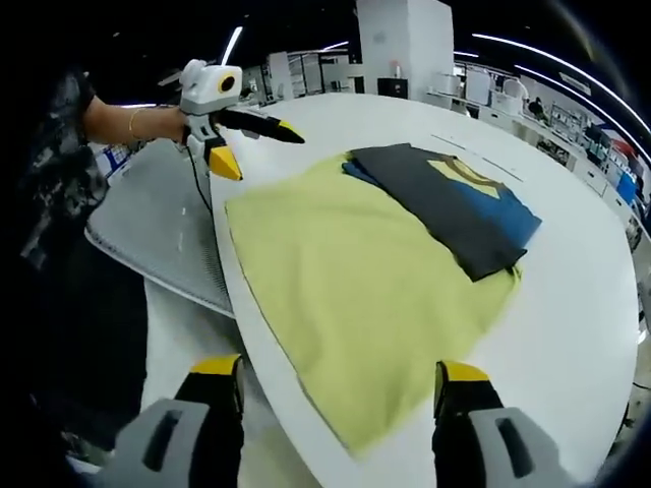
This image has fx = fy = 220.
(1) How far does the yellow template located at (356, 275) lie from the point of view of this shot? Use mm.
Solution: Roughly 204 mm.
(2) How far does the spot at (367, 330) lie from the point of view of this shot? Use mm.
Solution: Roughly 167 mm.
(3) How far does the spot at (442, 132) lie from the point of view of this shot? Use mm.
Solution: Roughly 507 mm.
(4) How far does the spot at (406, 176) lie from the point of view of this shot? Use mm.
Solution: Roughly 308 mm.
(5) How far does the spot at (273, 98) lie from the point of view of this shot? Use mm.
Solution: Roughly 4492 mm.
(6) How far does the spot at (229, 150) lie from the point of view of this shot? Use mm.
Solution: Roughly 198 mm.
